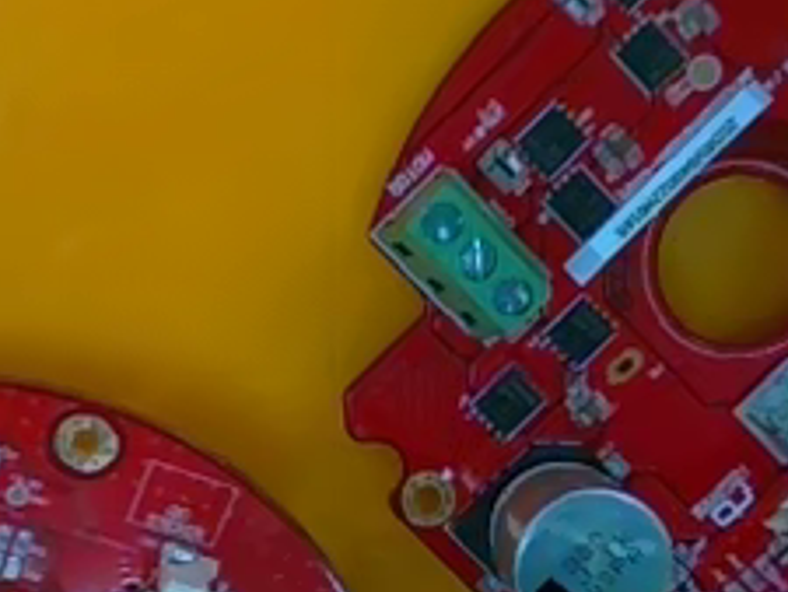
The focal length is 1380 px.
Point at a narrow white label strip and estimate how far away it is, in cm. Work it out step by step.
Position in the image: (719, 124)
Opposite edges: (570, 276), (761, 86)
Size in the image = sqrt((761 - 570)^2 + (276 - 86)^2) = 269 px
Real size: about 2.8 cm
Distance = focal length * real size / size in the image = 1380 * 2.8 / 269 = 14.4 cm
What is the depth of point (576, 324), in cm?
14.8
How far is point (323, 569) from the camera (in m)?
0.144
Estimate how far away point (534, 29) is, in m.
0.145
